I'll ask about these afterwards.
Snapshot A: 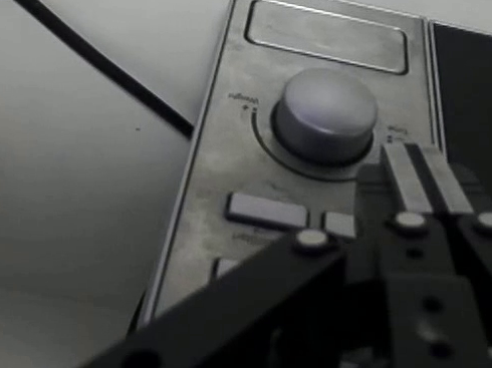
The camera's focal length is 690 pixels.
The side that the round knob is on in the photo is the right.
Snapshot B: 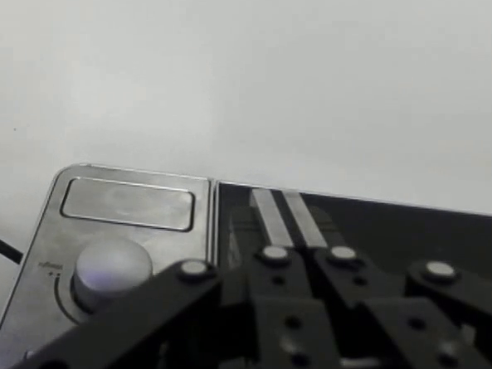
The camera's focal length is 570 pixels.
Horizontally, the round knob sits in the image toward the left.
